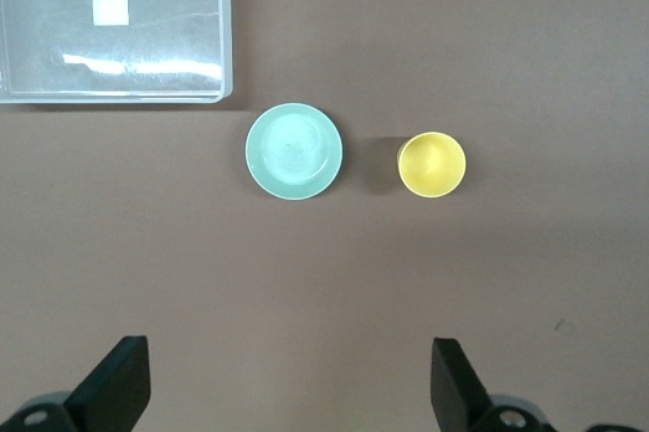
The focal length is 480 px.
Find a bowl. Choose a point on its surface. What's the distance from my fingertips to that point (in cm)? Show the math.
Where the fingertips would meet: pixel (290, 367), depth ≈ 16.4 cm
Bowl: pixel (295, 149), depth ≈ 63.7 cm
Forward = object depth - fingertip depth = 63.7 - 16.4 = 47.3 cm
Right of the fingertips ≈ -2.2 cm
Down from the fingertips ≈ -10.9 cm
Total distance = √(forward² + right² + down²) = √(47.3² + (-2.2)² + (-10.9)²) = 48.6 cm
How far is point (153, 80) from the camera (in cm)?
62.2
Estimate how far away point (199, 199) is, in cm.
64.6
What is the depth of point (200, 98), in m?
0.58
